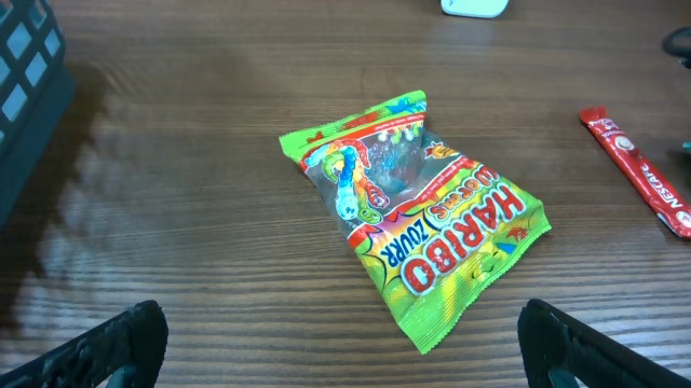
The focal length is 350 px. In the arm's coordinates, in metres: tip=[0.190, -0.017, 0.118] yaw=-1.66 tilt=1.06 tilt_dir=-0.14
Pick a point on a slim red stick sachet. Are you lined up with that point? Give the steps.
Slim red stick sachet: at (659, 193)
Spot straight below the gripper: (322, 380)
Offset right in the image ≈ 0.291 m
Offset up in the image ≈ 0.150 m
Image right, in the arm's axes = (cos(yaw), sin(yaw)) = (cos(-1.66), sin(-1.66)) = (-0.089, -0.996)
Image up, in the arm's axes = (-sin(yaw), cos(yaw)) = (0.996, -0.089)
Move = offset right * image right + offset up * image up = 0.291 * (-0.089, -0.996) + 0.150 * (0.996, -0.089) = (0.124, -0.303) m
Goal = tip + move = (0.190, -0.017) + (0.124, -0.303) = (0.314, -0.320) m
Distance to move = sqrt(0.124^2 + (-0.303)^2) = 0.327 m
Lined up (within 0.02 m)? 0.327 >= 0.02, so no
